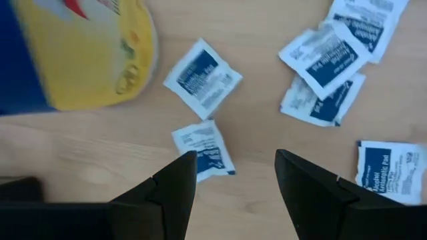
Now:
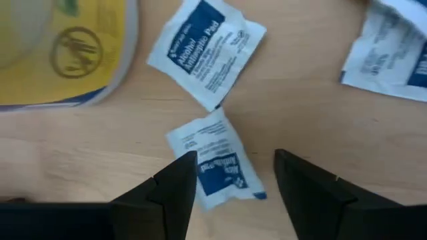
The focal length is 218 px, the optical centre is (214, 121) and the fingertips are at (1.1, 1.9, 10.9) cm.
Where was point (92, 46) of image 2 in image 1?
[135, 75]
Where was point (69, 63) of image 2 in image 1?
[122, 85]
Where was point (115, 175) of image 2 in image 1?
[125, 159]
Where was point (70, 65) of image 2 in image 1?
[122, 86]
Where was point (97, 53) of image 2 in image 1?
[136, 79]
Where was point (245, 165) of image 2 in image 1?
[224, 154]
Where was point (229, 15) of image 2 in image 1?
[221, 63]
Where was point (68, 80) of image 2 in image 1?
[117, 95]
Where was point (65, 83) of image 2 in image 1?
[114, 97]
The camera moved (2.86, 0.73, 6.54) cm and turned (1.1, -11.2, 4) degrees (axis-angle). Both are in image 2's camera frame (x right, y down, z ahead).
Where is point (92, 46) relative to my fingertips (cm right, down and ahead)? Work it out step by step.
In image 1: (135, 75)
Lens distortion: small
With the camera's turn undone = (135, 75) rotated by (-1.1, 11.2, -4) degrees = (178, 85)
Shift in x = 178 - 92 = 86 px
Pixels from centre = 178 - 214 = -36 px
Depth = (focal length * move right - pixels from centre * move ahead) / shift = (218 * 2.86 - (-36) * 6.54) / 86 = (623.48 - (-235.44)) / 86 = 858.92 / 86 = 10.0 cm
Right of the camera = (x - centre x) * depth / focal length = (92 - 214) * 10.0 / 218 = -5.6 cm
Down from the camera = (y - centre y) * depth / focal length = (46 - 121) * 10.0 / 218 = -3.4 cm
Offset = (right, down, depth) - fingertips = (-5.6, -3.4, 10.0) - (1.1, 1.9, 10.9) = (-6.7, -5.3, -0.9) cm
Between the fingers? no
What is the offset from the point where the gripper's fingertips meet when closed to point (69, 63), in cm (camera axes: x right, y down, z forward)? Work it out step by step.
In image 1: (122, 85)
Lens distortion: small
With the camera's turn undone = (122, 85) rotated by (-1.1, 11.2, -4) degrees = (167, 96)
Shift in x = 167 - 69 = 98 px
Pixels from centre = 167 - 214 = -47 px
Depth = (focal length * move right - pixels from centre * move ahead) / shift = (218 * 2.86 - (-47) * 6.54) / 98 = (623.48 - (-307.38)) / 98 = 930.86 / 98 = 9.5 cm
Right of the camera = (x - centre x) * depth / focal length = (69 - 214) * 9.5 / 218 = -6.3 cm
Down from the camera = (y - centre y) * depth / focal length = (63 - 121) * 9.5 / 218 = -2.5 cm
Offset = (right, down, depth) - fingertips = (-6.3, -2.5, 9.5) - (1.1, 1.9, 10.9) = (-7.4, -4.4, -1.4) cm
Between the fingers? no
